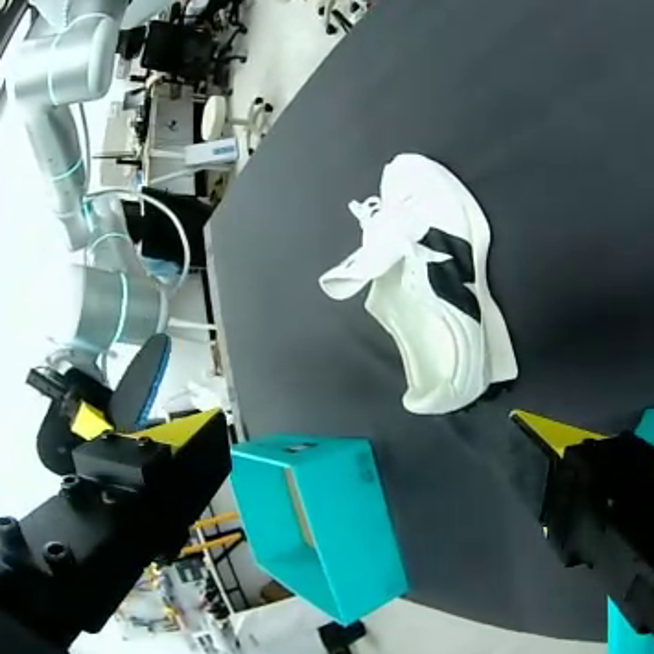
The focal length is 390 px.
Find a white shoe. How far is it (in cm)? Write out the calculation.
Pixel: (428, 233)
Edge pixels: (368, 201), (496, 382)
Apparent span = √((496 − 368)² + (382 − 201)²) = 222 px
Physical span ≈ 23.7 cm
Depth = focal length × physical span / apparent span = 390 × 23.7 / 222 = 41.6 cm
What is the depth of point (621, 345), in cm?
29.4
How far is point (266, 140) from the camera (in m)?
0.838
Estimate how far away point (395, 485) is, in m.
0.526
